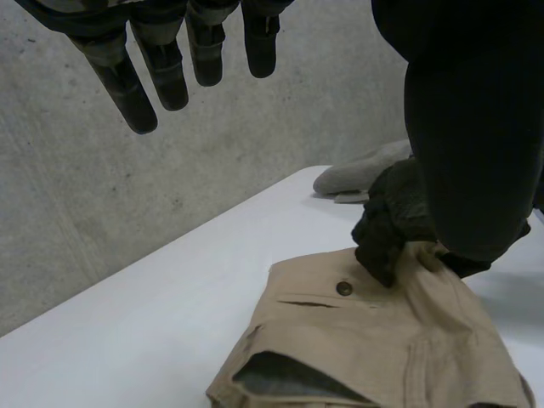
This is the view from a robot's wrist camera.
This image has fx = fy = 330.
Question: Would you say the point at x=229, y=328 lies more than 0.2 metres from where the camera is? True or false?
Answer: true

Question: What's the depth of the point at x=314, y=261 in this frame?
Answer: 0.413 metres

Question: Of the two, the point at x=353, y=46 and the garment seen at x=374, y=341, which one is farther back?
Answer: the point at x=353, y=46

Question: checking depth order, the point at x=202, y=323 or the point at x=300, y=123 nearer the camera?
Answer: the point at x=202, y=323

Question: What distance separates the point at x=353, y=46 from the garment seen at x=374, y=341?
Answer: 1.110 metres

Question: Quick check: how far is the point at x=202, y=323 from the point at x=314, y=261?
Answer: 0.161 metres

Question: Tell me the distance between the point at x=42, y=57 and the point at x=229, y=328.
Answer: 0.537 metres

